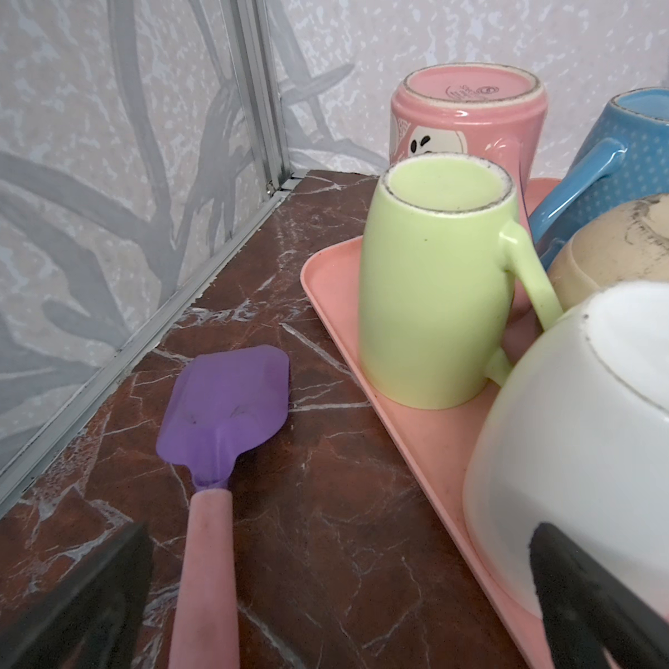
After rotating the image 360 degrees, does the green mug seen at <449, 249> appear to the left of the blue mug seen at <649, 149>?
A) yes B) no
A
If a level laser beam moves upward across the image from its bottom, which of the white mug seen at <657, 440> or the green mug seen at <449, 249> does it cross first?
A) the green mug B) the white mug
B
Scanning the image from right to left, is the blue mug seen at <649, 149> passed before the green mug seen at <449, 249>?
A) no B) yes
B
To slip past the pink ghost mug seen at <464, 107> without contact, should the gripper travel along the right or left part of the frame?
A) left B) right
A
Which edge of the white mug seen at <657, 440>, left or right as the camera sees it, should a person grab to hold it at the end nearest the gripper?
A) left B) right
A
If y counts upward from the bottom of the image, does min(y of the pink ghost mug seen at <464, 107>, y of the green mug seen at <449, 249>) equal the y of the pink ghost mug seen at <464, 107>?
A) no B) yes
A
